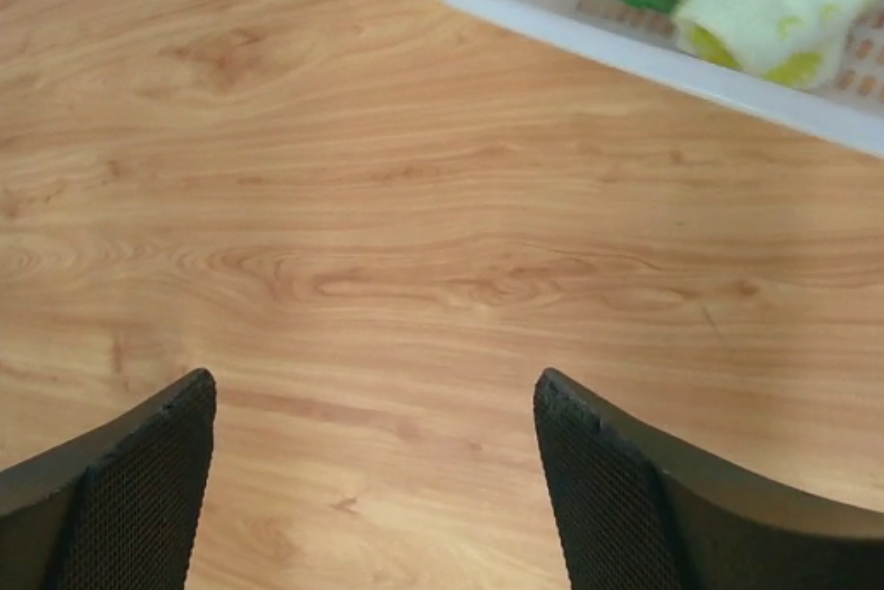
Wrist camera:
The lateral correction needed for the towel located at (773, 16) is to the right.
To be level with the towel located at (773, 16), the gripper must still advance 20.6cm.
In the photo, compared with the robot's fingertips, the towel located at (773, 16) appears higher.
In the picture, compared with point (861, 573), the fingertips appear higher.
